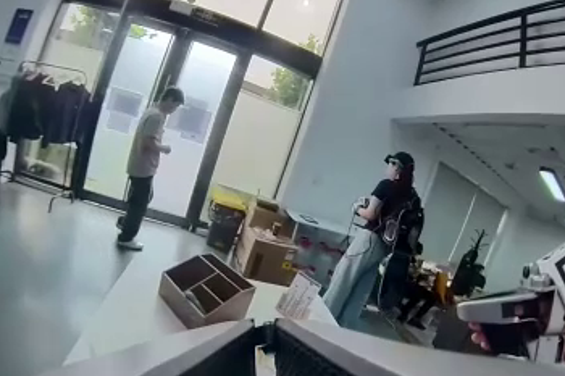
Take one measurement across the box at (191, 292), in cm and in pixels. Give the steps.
Physical size: about 23.4 cm
Edges: (161, 298), (247, 282)
Apparent size = sqrt((247 - 161)^2 + (298 - 282)^2) = 87 px
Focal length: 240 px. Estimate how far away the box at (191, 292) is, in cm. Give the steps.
Distance = focal length * physical size / apparent size = 240 * 23.4 / 87 = 64.6 cm
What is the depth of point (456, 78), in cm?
234.5
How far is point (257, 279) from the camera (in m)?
2.365
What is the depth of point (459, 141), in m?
3.364
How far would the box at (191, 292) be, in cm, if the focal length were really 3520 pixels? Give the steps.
Distance = focal length * physical size / apparent size = 3520 * 23.4 / 87 = 946.8 cm
